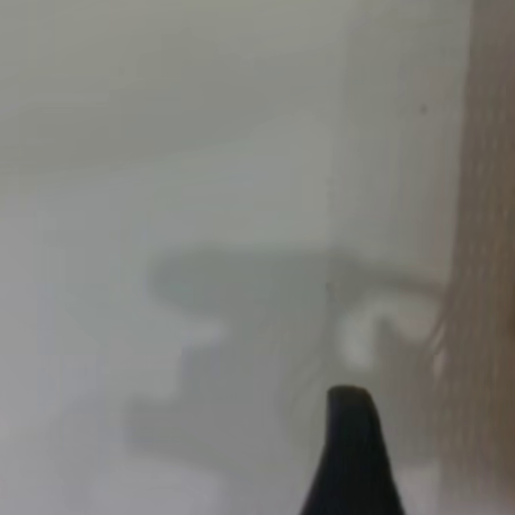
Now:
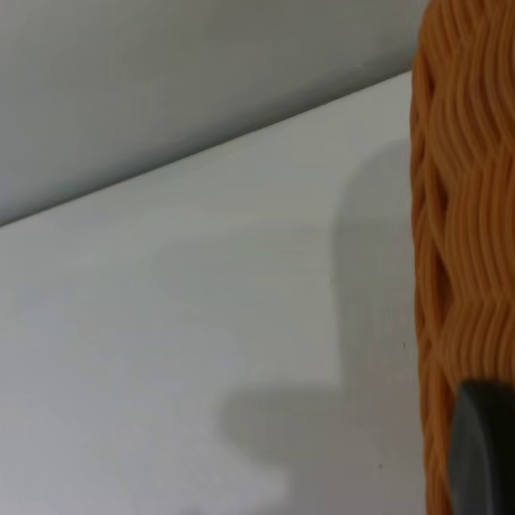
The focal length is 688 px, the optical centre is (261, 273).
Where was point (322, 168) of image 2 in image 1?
out of view
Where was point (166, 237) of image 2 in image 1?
out of view
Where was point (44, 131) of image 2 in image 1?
out of view
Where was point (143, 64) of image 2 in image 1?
out of view
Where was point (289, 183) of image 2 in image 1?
out of view
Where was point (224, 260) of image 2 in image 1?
out of view
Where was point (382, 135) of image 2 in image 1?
out of view
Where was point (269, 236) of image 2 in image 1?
out of view
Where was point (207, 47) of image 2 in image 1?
out of view
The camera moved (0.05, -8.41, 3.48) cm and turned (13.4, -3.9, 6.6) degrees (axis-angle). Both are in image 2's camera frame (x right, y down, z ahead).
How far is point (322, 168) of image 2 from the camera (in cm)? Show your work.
Same point in image 1: out of view, so can't triangulate
Estimated depth ≈ 37.2 cm
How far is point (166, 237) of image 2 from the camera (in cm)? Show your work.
Same point in image 1: out of view, so can't triangulate
Estimated depth ≈ 37.9 cm
